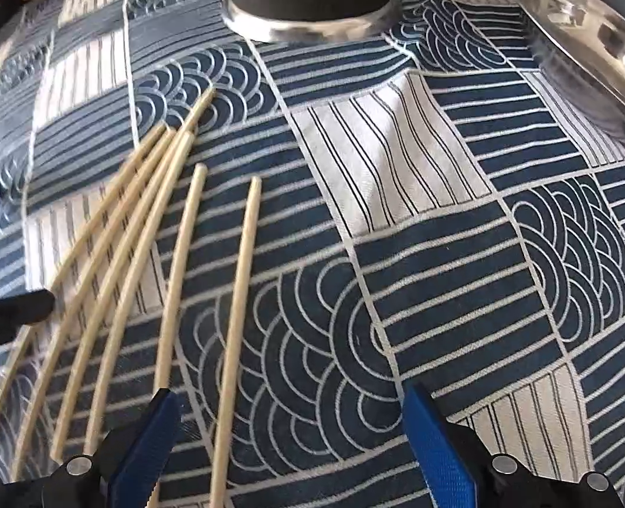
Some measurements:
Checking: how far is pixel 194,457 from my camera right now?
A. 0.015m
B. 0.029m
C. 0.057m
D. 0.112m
D.
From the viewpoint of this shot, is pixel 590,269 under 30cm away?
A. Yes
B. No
A.
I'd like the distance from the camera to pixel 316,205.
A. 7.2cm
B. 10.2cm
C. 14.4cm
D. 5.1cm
C.
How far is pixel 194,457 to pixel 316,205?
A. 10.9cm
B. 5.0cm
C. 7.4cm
A.
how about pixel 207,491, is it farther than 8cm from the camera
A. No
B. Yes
B.
